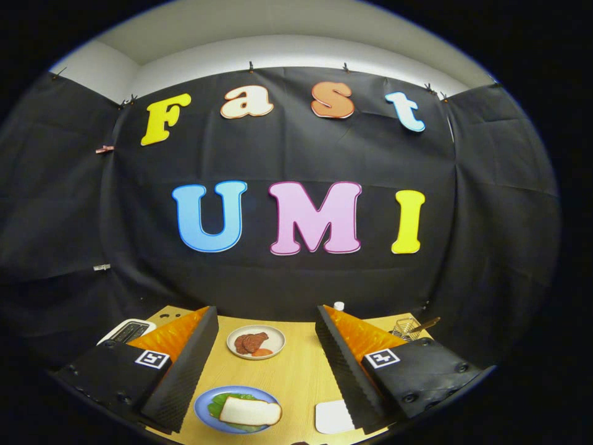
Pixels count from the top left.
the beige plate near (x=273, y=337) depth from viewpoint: 614 mm.
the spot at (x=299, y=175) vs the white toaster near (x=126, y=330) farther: The spot at (x=299, y=175).
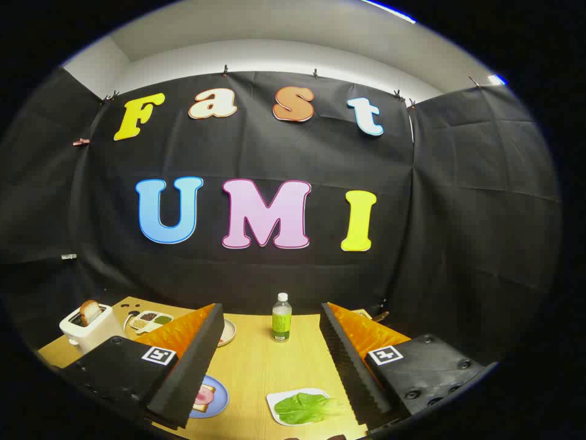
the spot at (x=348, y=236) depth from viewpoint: 868 mm.
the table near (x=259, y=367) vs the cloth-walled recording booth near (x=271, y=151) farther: The cloth-walled recording booth.
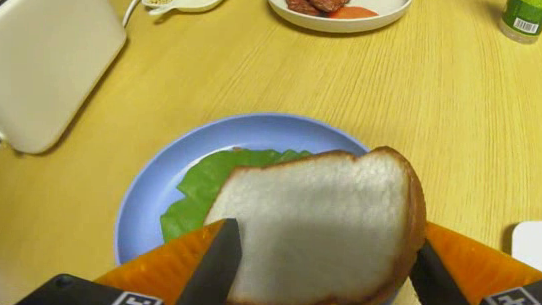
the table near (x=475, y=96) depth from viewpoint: 276 mm.
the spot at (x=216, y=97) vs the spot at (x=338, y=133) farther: The spot at (x=216, y=97).
